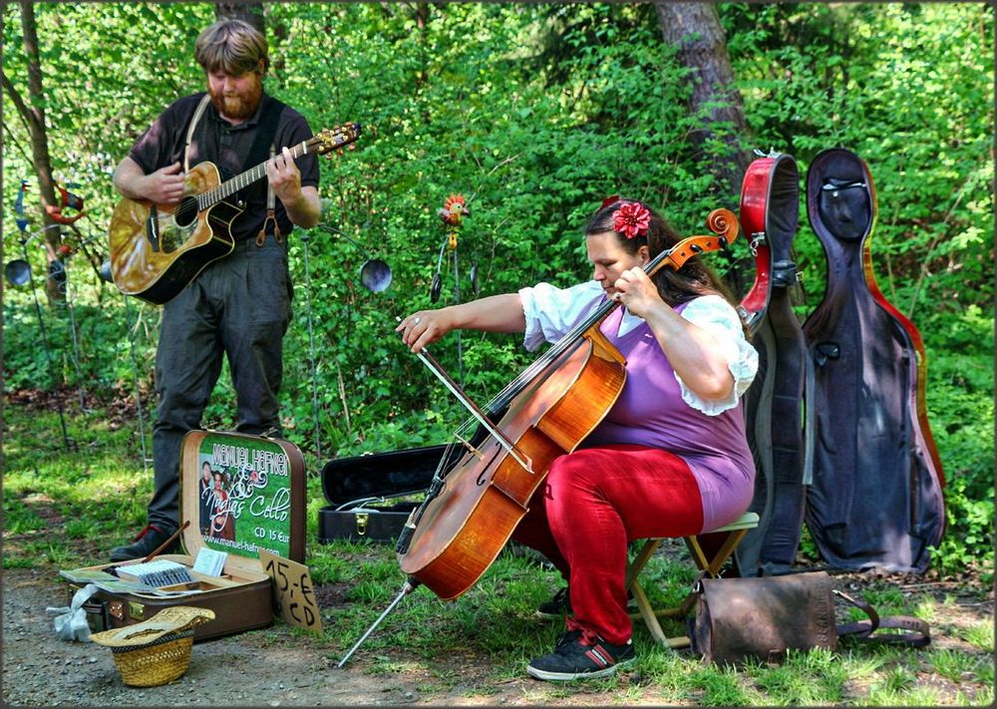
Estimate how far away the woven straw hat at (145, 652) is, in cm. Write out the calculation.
Opposite edges: (111, 652), (215, 615)
Actual size ~ 30.3 cm
Size in the image = sqrt((215 - 111)**2 + (652 - 615)**2) = 110 px
Focal length ~ 1000 px
Depth = focal length * actual size / size in the image = 1000 * 30.3 / 110 = 275.5 cm
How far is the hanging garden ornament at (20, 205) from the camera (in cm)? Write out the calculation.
Opposite edges: (21, 181), (24, 235)
Actual size ~ 30.1 cm
Size in the image = sqrt((24 - 21)**2 + (235 - 181)**2) = 54 px
Depth = focal length * actual size / size in the image = 1000 * 30.1 / 54 = 557.4 cm
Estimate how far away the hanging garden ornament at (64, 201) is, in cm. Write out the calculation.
Opposite edges: (56, 182), (72, 224)
Actual size ~ 23.5 cm
Size in the image = sqrt((72 - 56)**2 + (224 - 182)**2) = 45 px
Depth = focal length * actual size / size in the image = 1000 * 23.5 / 45 = 522.2 cm
